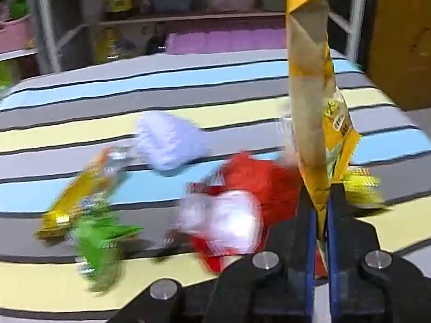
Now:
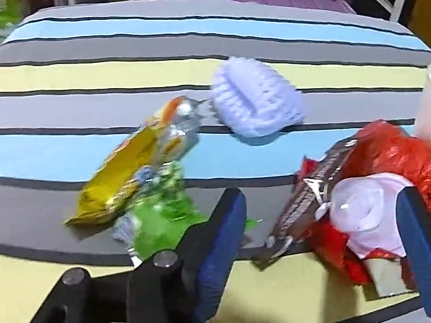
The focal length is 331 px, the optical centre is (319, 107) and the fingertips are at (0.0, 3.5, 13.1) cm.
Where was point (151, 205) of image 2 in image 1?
[87, 222]
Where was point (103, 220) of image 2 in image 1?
[58, 234]
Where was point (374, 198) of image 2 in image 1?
[226, 210]
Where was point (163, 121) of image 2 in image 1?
[98, 165]
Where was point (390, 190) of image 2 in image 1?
[240, 204]
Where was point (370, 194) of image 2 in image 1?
[224, 208]
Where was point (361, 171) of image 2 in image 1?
[221, 191]
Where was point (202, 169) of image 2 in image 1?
[129, 196]
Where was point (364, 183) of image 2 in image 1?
[220, 200]
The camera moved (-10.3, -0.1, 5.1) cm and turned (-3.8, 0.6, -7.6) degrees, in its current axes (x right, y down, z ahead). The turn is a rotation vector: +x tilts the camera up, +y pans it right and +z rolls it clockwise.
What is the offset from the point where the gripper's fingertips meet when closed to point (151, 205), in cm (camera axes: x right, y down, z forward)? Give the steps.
Match in image 1: (87, 222)
Lens distortion: too large to triangulate
Estimated depth: about 14.1 cm
Right of the camera: about -8.2 cm
Down from the camera: about 4.7 cm
Offset = (right, down, depth) - fingertips = (-8.2, 4.7, 14.1) - (0.0, 3.5, 13.1) = (-8.2, 1.2, 1.0) cm
Would the fingertips close on that exact spot? no
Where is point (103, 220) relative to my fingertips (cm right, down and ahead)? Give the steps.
Match in image 1: (58, 234)
Lens distortion: too large to triangulate
Estimated depth: about 14.2 cm
Right of the camera: about -11.5 cm
Down from the camera: about 6.0 cm
Offset = (right, down, depth) - fingertips = (-11.5, 6.0, 14.2) - (0.0, 3.5, 13.1) = (-11.5, 2.5, 1.1) cm
Would the fingertips close on that exact spot? no
